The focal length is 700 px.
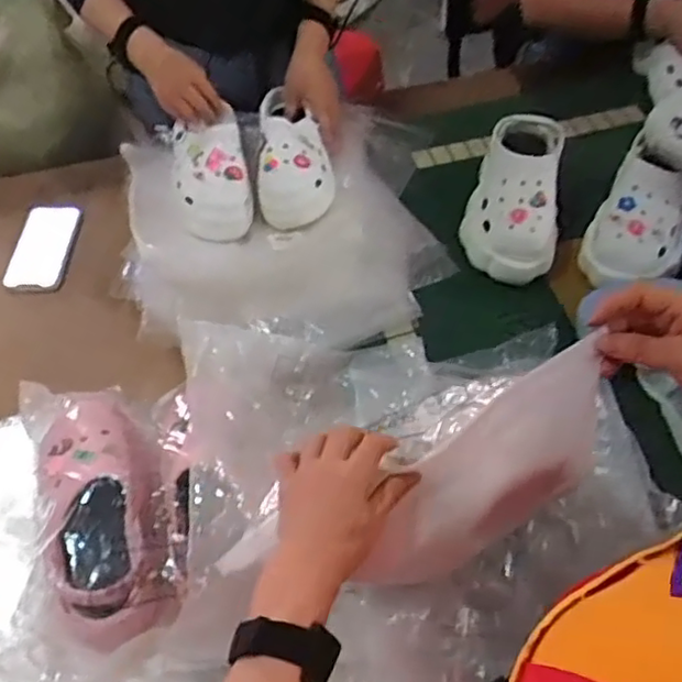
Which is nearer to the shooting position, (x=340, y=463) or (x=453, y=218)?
(x=340, y=463)

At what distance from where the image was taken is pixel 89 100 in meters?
1.251

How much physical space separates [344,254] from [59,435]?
428 mm

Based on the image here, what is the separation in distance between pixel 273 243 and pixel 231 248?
2.36 inches

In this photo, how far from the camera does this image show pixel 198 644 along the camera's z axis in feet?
2.191

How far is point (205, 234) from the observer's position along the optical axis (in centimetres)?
99.8

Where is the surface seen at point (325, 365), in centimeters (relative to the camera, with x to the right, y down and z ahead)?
(-2.0, 3.2, 89.6)

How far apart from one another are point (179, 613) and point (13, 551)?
0.727 feet

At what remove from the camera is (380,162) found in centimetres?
118.3

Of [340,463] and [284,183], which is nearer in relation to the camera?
[340,463]

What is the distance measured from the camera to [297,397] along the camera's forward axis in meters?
0.878

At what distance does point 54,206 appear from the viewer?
1124mm

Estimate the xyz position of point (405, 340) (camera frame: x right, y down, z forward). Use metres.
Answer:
(0.085, -0.001, 0.928)

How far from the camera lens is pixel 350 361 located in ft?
2.974

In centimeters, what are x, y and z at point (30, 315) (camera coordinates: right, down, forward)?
(-44.9, -3.7, 100.8)

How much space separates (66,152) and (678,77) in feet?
3.462

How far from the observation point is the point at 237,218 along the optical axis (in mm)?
1008

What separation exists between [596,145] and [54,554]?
3.389 ft

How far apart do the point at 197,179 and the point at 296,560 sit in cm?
68.9

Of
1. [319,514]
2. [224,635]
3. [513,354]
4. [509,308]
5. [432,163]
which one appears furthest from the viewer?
[432,163]

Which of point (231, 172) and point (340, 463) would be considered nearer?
point (340, 463)

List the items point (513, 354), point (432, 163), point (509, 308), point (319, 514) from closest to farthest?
point (319, 514) → point (513, 354) → point (509, 308) → point (432, 163)

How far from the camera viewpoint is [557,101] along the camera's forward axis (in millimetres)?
1430
